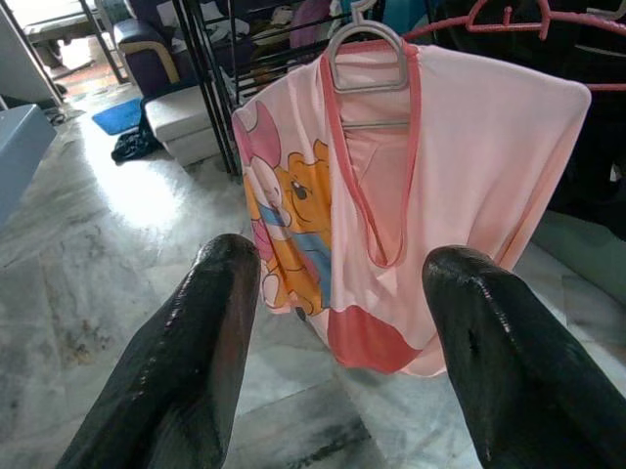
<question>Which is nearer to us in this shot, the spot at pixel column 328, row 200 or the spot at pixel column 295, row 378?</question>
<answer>The spot at pixel column 328, row 200, by the look of it.</answer>
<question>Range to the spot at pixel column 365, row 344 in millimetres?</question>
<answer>Its depth is about 637mm.</answer>
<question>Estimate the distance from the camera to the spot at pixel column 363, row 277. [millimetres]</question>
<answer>I'd say 547mm.</answer>
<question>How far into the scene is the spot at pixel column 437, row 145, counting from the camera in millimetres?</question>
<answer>Maybe 397mm.</answer>
